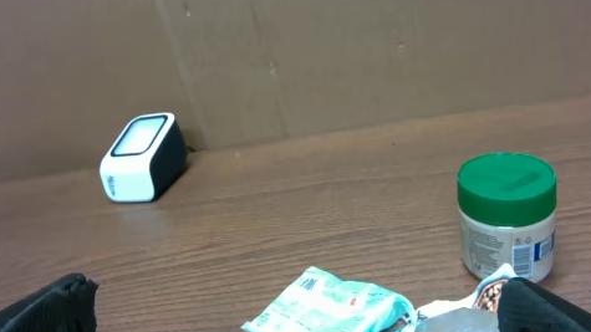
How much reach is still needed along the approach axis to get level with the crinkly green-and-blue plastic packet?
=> The remaining forward travel before the fingers are even with the crinkly green-and-blue plastic packet is 0.140 m.
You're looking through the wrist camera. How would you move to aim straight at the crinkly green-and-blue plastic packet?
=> For a straight-on approach to the crinkly green-and-blue plastic packet, shift the end effector 0.014 m to the right and 0.154 m down.
